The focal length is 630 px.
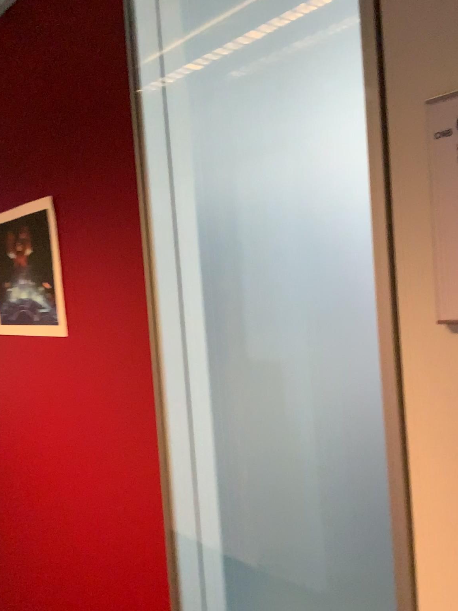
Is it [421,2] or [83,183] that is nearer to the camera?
[421,2]

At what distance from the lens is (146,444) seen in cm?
106

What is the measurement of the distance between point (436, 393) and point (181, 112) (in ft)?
2.11

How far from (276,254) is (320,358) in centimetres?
18

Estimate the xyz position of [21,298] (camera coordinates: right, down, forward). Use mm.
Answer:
(-468, -15, 1427)

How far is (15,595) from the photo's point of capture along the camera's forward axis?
1.55m

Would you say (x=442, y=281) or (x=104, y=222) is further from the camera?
(x=104, y=222)

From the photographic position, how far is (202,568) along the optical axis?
3.46 ft

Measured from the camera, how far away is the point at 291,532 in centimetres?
98

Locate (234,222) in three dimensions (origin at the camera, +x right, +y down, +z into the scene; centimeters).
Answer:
(1, -14, 103)

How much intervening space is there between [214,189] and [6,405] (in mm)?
832

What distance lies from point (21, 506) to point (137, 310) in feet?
2.44

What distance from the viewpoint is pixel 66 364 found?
126 cm

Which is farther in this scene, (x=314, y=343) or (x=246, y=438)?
(x=246, y=438)

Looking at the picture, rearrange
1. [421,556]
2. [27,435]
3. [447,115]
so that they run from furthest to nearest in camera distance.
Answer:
1. [27,435]
2. [421,556]
3. [447,115]

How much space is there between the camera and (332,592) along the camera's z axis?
0.89 metres

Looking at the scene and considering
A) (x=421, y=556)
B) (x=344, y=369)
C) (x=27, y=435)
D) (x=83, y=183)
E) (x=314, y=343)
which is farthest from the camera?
(x=27, y=435)

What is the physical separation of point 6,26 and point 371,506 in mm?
1258

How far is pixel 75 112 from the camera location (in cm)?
115

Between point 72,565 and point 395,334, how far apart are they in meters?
0.98

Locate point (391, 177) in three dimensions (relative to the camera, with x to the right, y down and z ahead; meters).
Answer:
(0.17, -0.13, 0.64)

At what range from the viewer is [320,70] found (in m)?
0.76

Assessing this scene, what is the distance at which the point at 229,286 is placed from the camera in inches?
41.2
